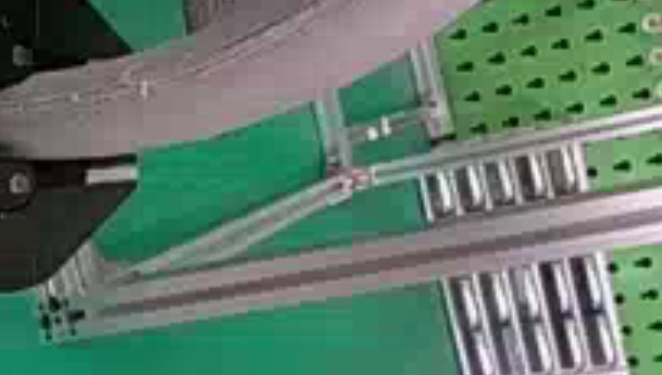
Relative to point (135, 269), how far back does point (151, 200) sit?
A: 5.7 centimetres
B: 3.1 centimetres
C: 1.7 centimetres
A
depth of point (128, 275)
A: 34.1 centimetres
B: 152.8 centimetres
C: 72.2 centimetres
A
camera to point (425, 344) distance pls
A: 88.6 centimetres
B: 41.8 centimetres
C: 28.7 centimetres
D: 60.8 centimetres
A
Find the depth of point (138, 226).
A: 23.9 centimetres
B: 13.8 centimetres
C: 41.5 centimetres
C
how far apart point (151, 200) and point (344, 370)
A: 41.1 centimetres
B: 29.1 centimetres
B
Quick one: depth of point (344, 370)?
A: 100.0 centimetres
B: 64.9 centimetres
B
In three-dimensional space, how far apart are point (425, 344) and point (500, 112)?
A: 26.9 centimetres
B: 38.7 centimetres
B
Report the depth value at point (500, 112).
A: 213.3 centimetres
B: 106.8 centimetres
B
